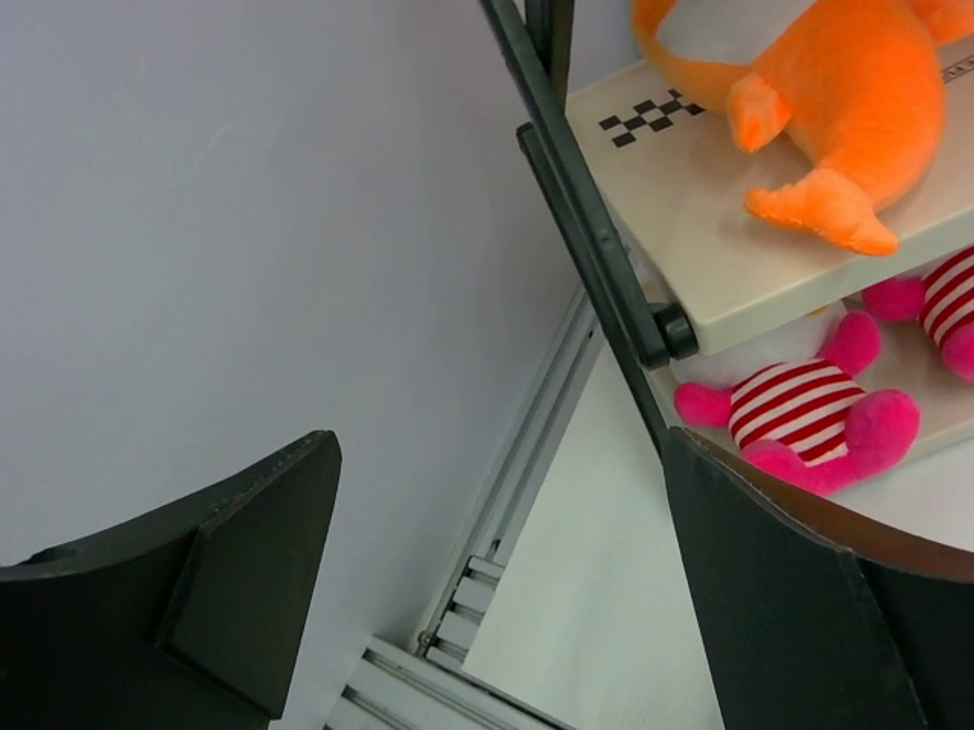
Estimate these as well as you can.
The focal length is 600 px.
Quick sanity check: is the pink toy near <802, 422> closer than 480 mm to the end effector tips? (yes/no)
Yes
